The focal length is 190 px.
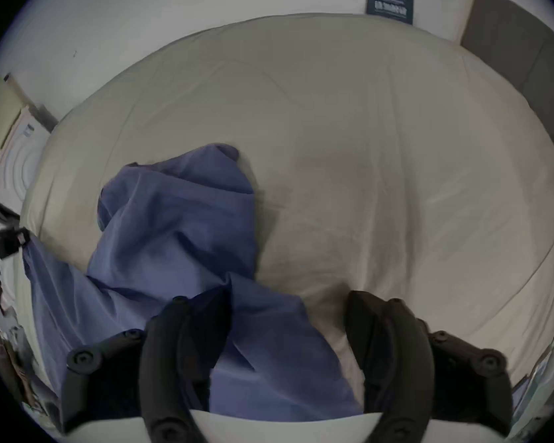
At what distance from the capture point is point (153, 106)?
239 millimetres

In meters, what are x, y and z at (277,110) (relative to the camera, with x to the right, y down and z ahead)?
(0.000, -0.120, 0.182)

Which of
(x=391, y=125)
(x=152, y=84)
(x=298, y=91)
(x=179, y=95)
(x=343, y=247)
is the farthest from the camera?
(x=152, y=84)

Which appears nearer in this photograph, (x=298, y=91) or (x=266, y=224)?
(x=266, y=224)

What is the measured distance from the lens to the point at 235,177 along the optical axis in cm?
16.4

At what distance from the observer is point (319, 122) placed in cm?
16.9

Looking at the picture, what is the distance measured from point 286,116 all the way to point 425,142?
0.152 m

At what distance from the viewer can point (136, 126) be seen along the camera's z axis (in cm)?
22.6

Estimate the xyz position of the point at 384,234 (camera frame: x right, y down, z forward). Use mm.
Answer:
(81, 11, 126)

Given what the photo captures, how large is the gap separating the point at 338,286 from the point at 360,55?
346mm

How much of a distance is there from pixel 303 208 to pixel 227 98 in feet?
0.594

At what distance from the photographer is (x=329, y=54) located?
21.8 cm

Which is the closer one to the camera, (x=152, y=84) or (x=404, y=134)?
(x=404, y=134)

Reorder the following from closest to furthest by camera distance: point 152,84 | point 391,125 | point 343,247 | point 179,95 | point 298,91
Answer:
point 343,247 < point 391,125 < point 298,91 < point 179,95 < point 152,84

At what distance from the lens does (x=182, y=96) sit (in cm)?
22.9

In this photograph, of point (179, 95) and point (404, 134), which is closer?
point (404, 134)

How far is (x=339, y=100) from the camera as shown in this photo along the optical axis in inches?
6.93

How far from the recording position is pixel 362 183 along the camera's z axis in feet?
0.464

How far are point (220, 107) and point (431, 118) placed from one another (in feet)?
0.861

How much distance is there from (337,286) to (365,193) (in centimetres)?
7.5

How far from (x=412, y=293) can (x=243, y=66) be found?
36.5 centimetres

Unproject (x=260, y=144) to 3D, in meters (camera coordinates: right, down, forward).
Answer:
(-0.016, -0.072, 0.169)

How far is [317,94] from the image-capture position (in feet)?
0.604
